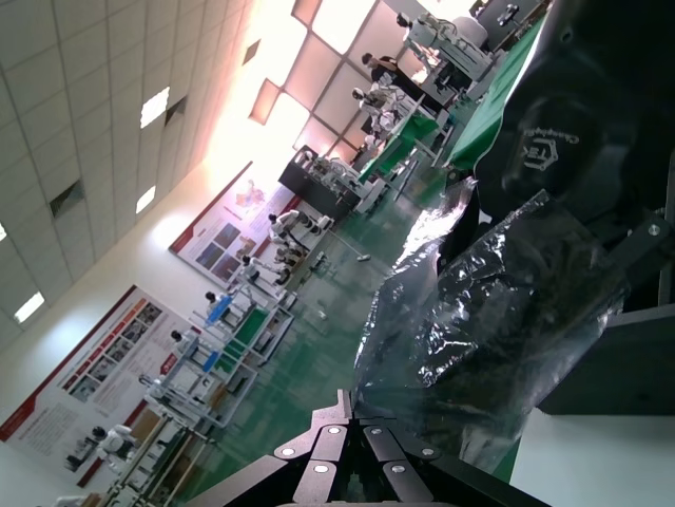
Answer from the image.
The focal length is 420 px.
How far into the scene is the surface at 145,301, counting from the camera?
7.48m.
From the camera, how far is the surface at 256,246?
8.08m.
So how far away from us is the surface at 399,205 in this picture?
5.87m.
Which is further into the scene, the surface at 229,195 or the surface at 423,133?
The surface at 229,195.
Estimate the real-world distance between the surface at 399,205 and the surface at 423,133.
1.04m.
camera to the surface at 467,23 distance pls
5.77m.
